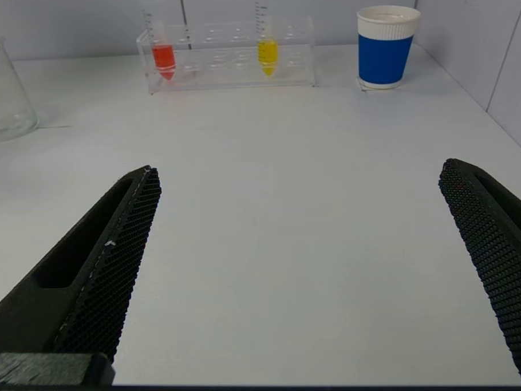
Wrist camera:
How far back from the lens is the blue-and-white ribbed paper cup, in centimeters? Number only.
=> 43.9
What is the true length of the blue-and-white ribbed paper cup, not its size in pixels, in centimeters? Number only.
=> 10.8
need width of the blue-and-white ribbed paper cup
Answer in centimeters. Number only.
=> 6.2
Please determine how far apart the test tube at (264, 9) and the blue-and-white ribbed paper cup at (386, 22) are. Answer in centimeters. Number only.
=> 16.1
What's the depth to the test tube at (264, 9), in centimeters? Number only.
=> 49.5
